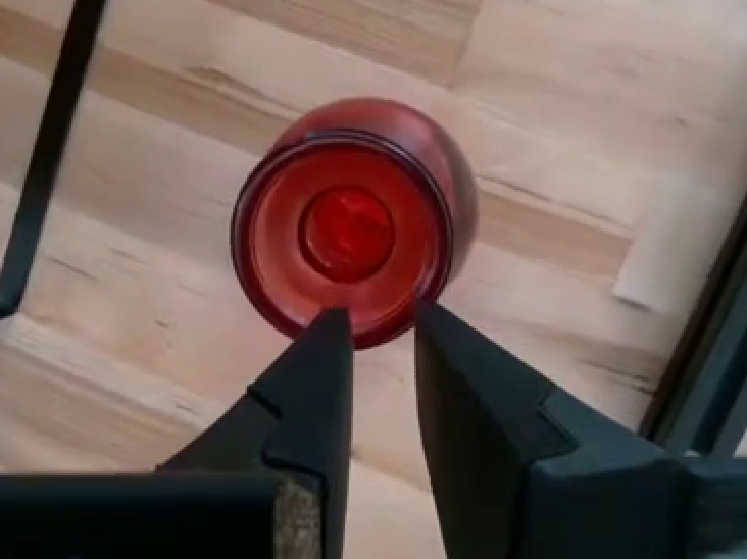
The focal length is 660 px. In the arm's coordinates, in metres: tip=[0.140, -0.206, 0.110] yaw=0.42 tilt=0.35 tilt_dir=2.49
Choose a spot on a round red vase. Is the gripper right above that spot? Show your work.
Round red vase: pixel (354, 223)
Spot straight below the gripper: (388, 314)
Error right in the picture ≈ -0.008 m
Error up in the picture ≈ 0.017 m
Picture right, in the arm's axes = (cos(yaw), sin(yaw)) = (cos(0.42), sin(0.42)) = (0.913, 0.408)
Picture up, in the arm's axes = (-sin(yaw), cos(yaw)) = (-0.408, 0.913)
Move = error right · picture right + error up · picture up = -0.008 · (0.913, 0.408) + 0.017 · (-0.408, 0.913) = (-0.014, 0.012) m
Goal = tip + move = (0.140, -0.206) + (-0.014, 0.012) = (0.126, -0.194) m
Distance to move = √((-0.014)² + 0.012²) = 0.018 m
Lined up (within 0.02 m)? 0.018 < 0.02, so yes
